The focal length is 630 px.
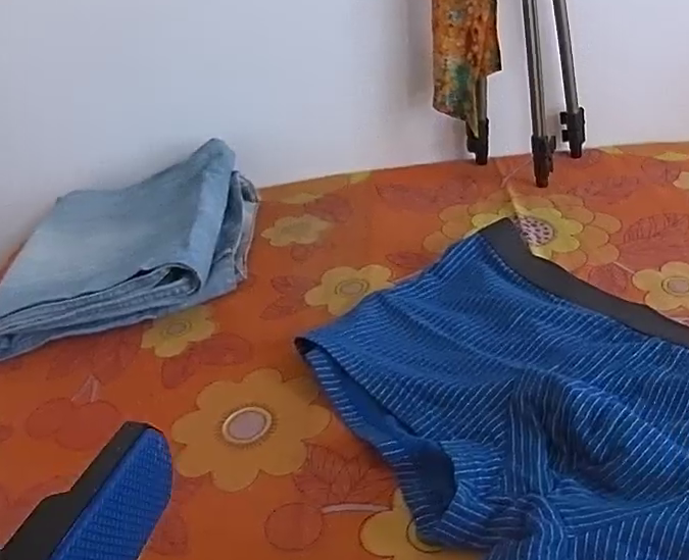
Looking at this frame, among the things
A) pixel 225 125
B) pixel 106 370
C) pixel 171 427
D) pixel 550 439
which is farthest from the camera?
pixel 225 125

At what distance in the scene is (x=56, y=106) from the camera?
680 millimetres

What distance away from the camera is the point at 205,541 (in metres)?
0.313

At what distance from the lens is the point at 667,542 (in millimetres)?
236

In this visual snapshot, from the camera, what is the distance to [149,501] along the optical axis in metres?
0.107

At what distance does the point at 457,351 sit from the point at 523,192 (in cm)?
26.4

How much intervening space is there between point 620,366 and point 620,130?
41.1 centimetres

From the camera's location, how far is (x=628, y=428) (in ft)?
0.938

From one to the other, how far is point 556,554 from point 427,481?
8.4cm

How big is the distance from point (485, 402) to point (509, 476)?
2.24 inches

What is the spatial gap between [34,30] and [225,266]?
1.298 ft

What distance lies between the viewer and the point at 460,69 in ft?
1.963

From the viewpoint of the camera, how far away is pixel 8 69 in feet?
2.155

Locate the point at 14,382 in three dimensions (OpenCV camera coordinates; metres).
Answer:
(-0.283, 0.088, 0.479)

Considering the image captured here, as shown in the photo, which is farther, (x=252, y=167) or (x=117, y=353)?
(x=252, y=167)

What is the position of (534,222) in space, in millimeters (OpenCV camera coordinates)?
(169, -51, 541)

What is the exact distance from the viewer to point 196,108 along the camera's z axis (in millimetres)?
675

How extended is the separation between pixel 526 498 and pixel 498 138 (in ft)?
1.596

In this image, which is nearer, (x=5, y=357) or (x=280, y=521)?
(x=280, y=521)

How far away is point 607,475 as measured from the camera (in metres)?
0.282

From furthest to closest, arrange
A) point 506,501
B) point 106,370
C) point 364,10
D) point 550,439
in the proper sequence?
point 364,10 > point 106,370 > point 550,439 > point 506,501

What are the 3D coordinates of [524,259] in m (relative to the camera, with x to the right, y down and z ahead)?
(0.137, -0.015, 0.467)

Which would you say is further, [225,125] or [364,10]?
[225,125]
